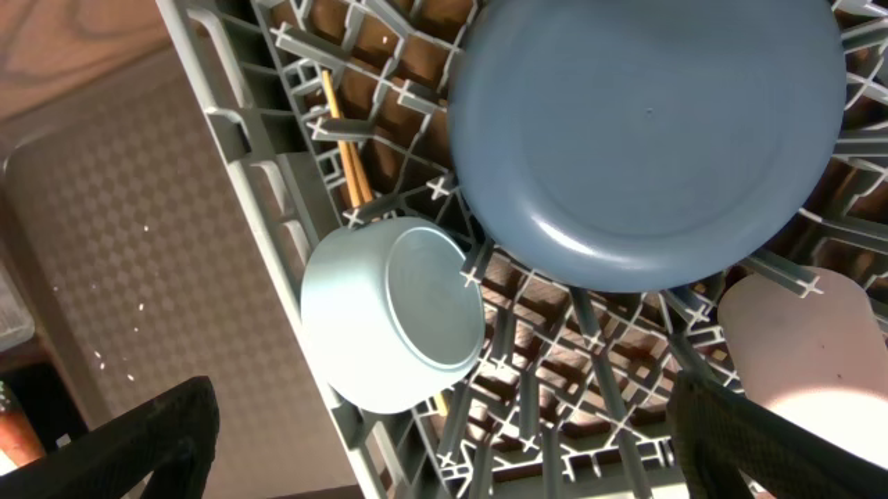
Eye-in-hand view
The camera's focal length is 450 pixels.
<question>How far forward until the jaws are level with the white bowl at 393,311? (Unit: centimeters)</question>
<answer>12.0</answer>
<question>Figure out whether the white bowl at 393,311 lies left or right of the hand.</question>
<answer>left</answer>
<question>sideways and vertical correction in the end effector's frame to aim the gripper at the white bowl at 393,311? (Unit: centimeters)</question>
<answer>2.4 to the left, 5.2 down</answer>
